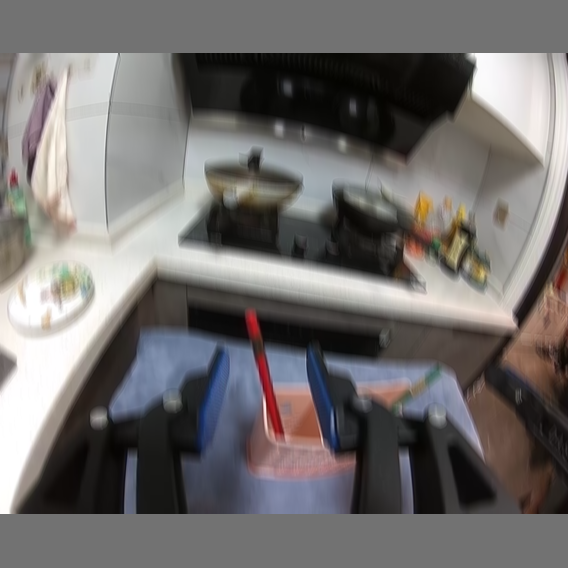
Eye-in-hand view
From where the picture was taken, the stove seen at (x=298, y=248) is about 0.707 m away.
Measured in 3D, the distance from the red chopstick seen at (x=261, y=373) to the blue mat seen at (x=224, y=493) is 0.198 m.
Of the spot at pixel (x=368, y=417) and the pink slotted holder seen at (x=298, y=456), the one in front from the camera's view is the spot at pixel (x=368, y=417).
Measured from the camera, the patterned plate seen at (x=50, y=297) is 0.338 m away.
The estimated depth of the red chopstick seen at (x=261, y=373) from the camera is 0.220 m.
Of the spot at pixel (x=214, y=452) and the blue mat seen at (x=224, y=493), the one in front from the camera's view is the blue mat seen at (x=224, y=493).
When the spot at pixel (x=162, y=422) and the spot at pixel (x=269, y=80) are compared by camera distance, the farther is the spot at pixel (x=269, y=80).
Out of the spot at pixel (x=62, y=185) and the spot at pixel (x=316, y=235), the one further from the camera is the spot at pixel (x=316, y=235).
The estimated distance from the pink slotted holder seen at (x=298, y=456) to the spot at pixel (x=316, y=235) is 0.753 m.
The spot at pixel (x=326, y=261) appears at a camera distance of 0.716 m.
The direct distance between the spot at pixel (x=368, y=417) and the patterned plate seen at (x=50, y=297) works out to 0.543 m.
